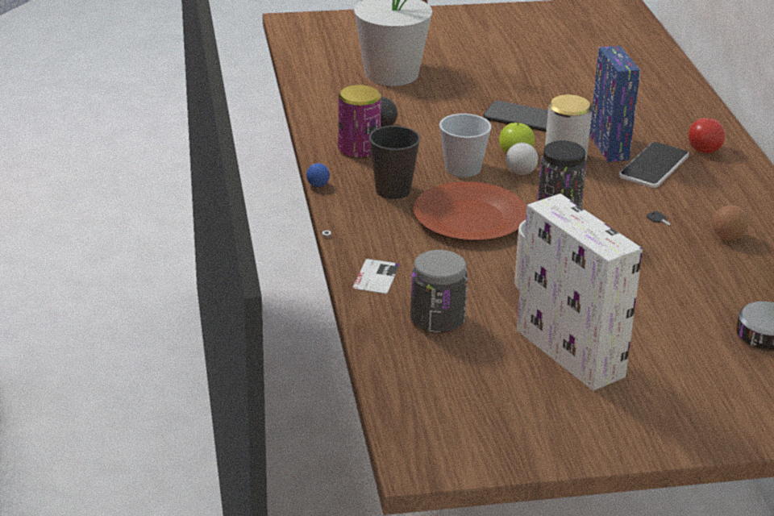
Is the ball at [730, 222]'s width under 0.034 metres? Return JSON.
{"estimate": false}

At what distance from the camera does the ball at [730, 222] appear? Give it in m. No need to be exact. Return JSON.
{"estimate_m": 2.4}

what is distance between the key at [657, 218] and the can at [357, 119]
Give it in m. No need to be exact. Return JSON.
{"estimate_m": 0.5}

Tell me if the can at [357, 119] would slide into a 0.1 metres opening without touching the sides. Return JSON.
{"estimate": true}

